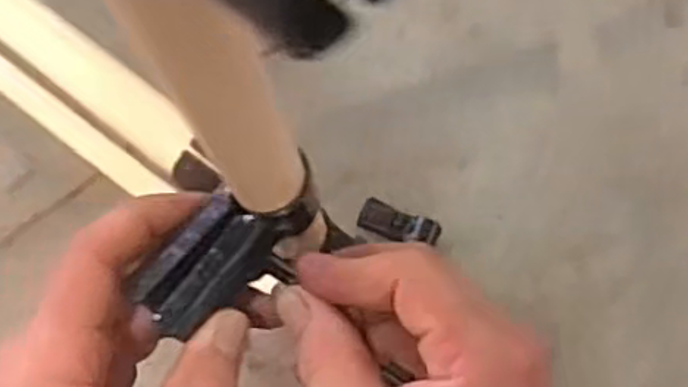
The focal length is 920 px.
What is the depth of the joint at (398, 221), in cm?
91.2
